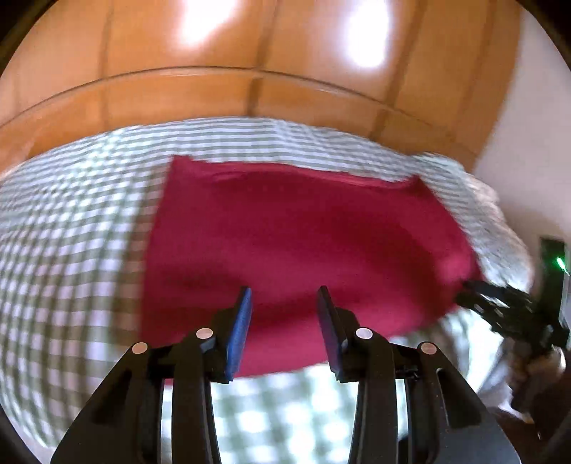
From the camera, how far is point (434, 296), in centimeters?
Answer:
20.3 cm
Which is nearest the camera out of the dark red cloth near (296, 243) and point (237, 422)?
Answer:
point (237, 422)
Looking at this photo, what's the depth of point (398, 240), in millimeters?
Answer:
248 mm
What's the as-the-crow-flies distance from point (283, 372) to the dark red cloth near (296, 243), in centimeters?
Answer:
11.8 cm
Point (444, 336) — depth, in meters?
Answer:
0.181 m
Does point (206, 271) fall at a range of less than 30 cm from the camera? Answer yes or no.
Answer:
yes
